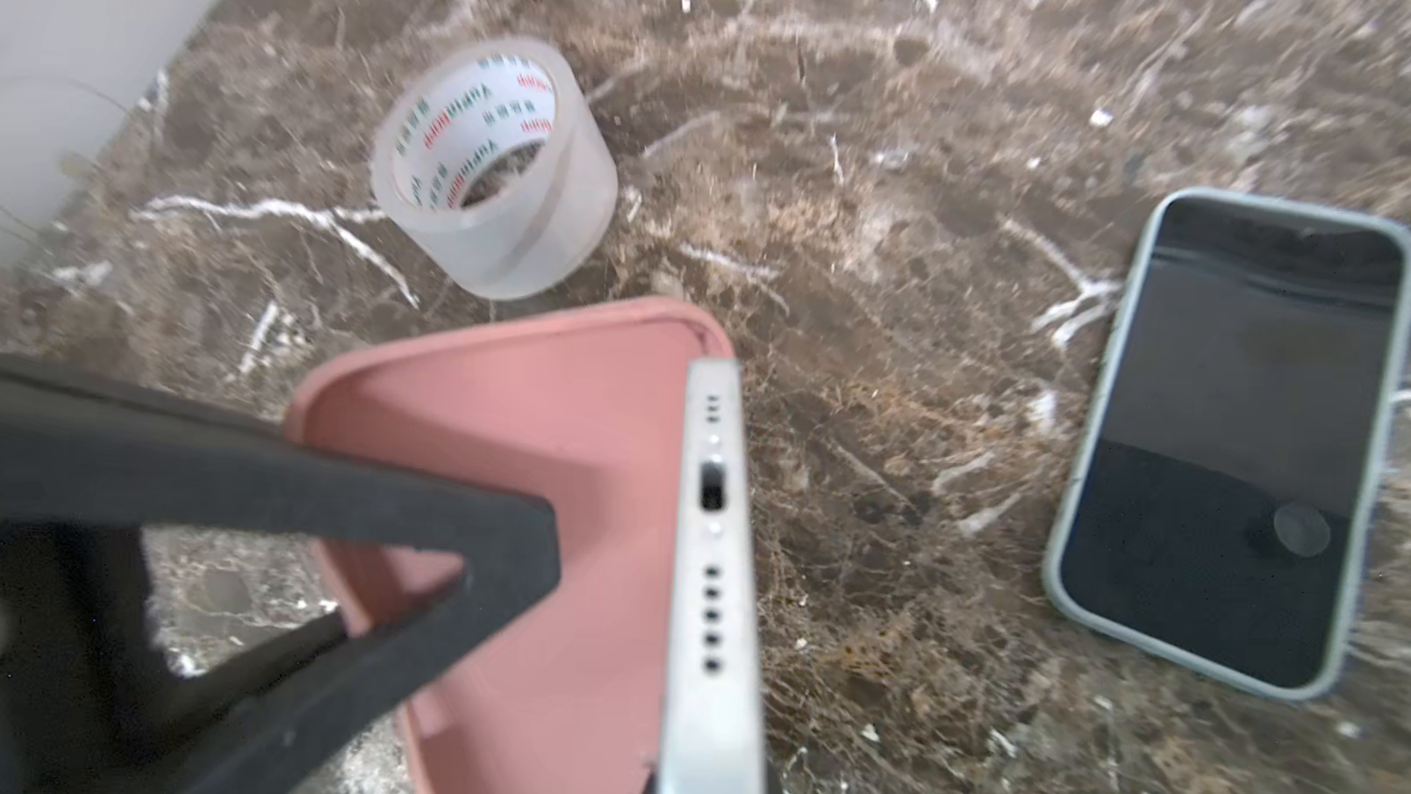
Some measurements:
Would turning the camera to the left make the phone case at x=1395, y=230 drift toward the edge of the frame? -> yes
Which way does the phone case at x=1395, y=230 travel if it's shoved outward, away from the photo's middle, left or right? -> right
